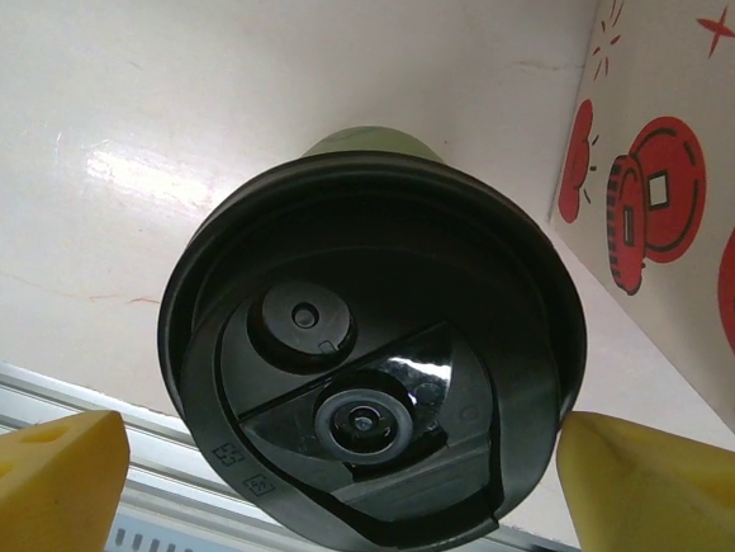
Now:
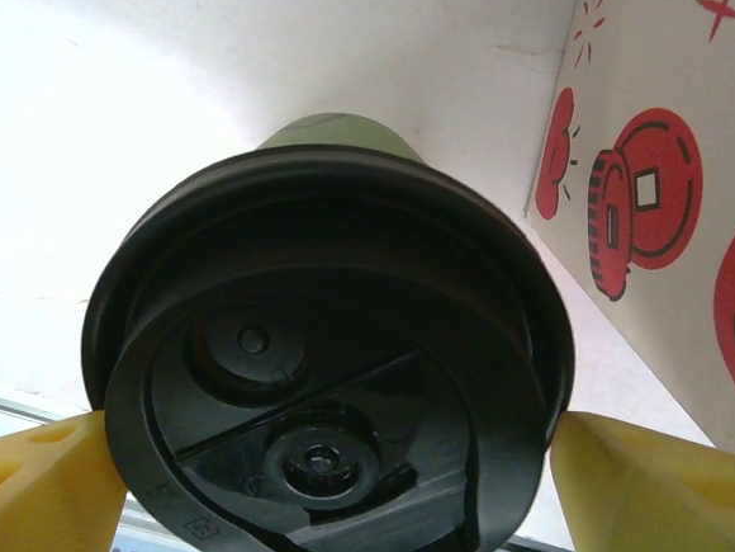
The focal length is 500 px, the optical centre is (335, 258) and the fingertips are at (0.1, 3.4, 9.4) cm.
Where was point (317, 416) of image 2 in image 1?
[359, 381]
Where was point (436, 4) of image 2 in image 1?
[463, 25]
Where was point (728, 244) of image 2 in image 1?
[728, 235]
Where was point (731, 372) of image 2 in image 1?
[734, 350]
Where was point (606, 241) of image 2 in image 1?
[623, 240]
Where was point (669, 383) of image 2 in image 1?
[682, 368]
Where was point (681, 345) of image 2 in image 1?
[690, 331]
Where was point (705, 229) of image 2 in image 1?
[709, 223]
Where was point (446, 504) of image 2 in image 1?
[473, 464]
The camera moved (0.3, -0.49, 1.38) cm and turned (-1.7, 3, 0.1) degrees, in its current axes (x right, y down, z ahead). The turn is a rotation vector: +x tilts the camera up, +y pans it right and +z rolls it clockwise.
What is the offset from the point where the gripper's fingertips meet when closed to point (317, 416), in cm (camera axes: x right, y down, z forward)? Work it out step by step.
Same point in image 1: (359, 381)
Lens distortion: small
Without the rotation = (359, 381) rotated by (1.7, -3, -0.1) degrees = (333, 365)
Shift in y = 365 − 416 = -51 px
Pixels from centre = 365 − 258 = 107 px
Depth = (focal length × move down − pixels from centre × move ahead) / shift = (500 × (-0.49) − 107 × 1.38) / (-51) = (-245 − 147.66) / (-51) = -392.66 / (-51) = 7.7 cm
Right of the camera = (x − centre x) × depth / focal length = (317 − 335) × 7.7 / 500 = -0.3 cm
Down from the camera = (y − centre y) × depth / focal length = (416 − 258) × 7.7 / 500 = 2.4 cm
From the fingertips = (right, down, depth) − fingertips = (-0.3, 2.4, 7.7) − (0.1, 3.4, 9.4) = (-0.4, -1.0, -1.7) cm
Between the fingers? maybe
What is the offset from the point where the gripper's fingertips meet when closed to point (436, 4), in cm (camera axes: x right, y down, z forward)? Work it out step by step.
Same point in image 1: (463, 25)
Lens distortion: small
Without the rotation = (463, 25) rotated by (1.7, -3, -0.1) degrees = (437, 9)
Shift in y = 9 − 4 = 5 px, too small to triangulate
Estimated depth ≈ 15.8 cm
Right of the camera = (x − centre x) × depth / focal length = (436 − 335) × 15.8 / 500 = 3.2 cm
Down from the camera = (y − centre y) × depth / focal length = (4 − 258) × 15.8 / 500 = -8.0 cm
From the fingertips = (right, down, depth) − fingertips = (3.2, -8.0, 15.8) − (0.1, 3.4, 9.4) = (3.1, -11.4, 6.4) cm
Between the fingers? no
